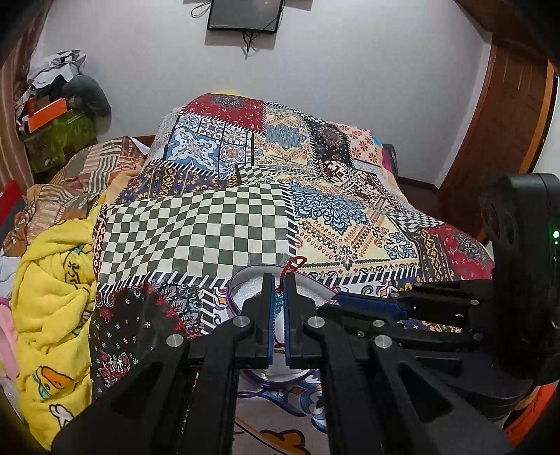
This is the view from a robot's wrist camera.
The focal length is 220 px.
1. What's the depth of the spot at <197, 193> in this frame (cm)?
roughly 26.2 centimetres
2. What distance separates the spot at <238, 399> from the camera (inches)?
roughly 4.7 inches
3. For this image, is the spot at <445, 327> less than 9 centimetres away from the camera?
nope
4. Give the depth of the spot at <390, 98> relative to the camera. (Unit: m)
roughly 1.233 metres
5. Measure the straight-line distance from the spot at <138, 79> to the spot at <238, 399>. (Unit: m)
roughly 1.587 metres
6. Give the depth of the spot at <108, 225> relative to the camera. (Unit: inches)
roughly 8.7 inches
